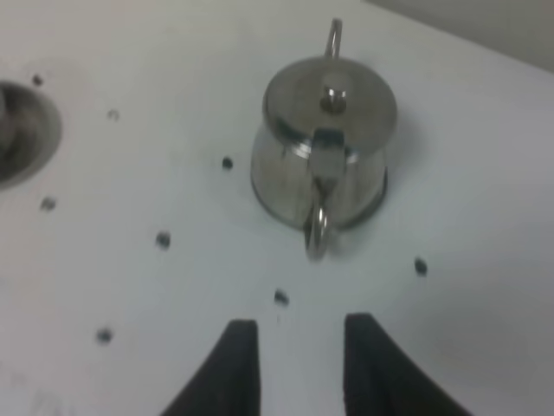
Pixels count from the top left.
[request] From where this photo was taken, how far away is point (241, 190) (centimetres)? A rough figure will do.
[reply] Around 37 cm.
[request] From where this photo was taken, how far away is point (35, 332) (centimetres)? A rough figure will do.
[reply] Around 32 cm.
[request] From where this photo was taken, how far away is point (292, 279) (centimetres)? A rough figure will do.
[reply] Around 34 cm.
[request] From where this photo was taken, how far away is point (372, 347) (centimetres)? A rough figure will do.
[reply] Around 10 cm.
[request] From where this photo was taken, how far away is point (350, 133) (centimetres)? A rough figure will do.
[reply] Around 27 cm.
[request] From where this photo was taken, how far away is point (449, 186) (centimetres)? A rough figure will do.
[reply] Around 37 cm.
